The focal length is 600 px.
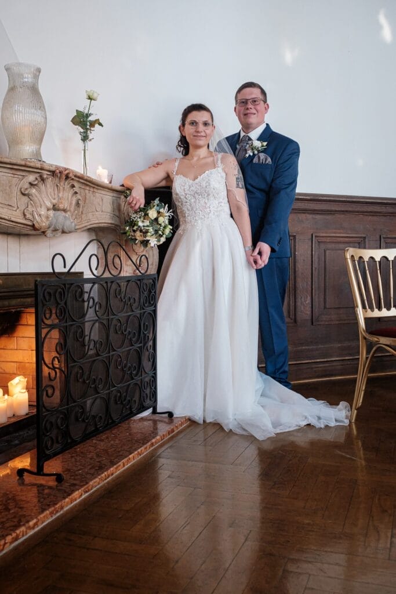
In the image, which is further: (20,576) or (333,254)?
(333,254)

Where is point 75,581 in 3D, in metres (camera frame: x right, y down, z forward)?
(-0.33, 0.77, 1.61)

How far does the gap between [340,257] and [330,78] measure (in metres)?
1.32

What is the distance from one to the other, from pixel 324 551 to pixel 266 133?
8.53 feet

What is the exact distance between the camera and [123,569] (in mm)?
1666

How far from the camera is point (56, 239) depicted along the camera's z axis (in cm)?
295

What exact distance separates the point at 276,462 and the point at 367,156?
282cm

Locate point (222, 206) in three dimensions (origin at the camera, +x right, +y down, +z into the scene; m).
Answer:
(0.14, -0.51, 3.37)

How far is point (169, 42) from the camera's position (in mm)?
3809

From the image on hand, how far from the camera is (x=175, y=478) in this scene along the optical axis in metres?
2.36

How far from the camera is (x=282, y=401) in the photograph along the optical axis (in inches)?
133

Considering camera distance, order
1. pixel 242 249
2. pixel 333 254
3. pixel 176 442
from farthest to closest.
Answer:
pixel 333 254, pixel 242 249, pixel 176 442

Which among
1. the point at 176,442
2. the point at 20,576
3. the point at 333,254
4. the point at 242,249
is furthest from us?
the point at 333,254

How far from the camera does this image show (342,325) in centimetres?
439

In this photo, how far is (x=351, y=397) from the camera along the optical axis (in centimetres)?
380

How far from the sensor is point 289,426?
3.04 meters

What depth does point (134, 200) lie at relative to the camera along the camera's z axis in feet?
10.3

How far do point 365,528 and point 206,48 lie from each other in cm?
320

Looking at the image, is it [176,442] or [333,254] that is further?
[333,254]

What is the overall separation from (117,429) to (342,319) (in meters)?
2.14

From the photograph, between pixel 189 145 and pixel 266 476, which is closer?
pixel 266 476

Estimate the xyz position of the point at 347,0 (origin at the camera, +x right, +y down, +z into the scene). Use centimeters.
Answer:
(110, -219, 440)

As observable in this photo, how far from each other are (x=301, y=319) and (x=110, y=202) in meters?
1.78
